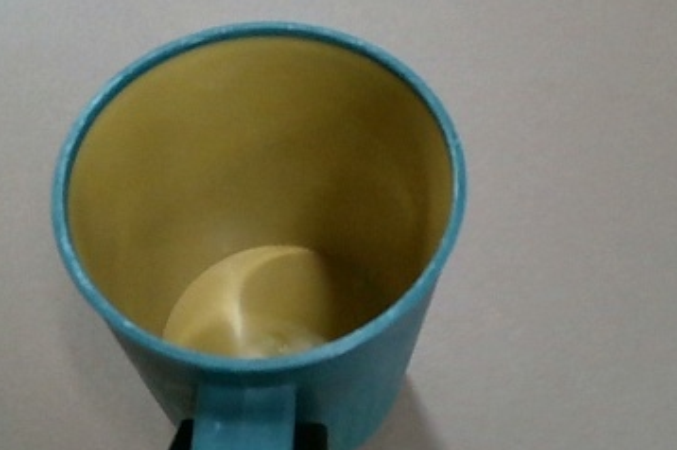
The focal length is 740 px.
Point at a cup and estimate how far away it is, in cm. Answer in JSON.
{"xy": [260, 188], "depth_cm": 20.8}
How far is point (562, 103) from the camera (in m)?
0.283
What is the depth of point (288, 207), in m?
0.215
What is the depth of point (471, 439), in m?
0.223
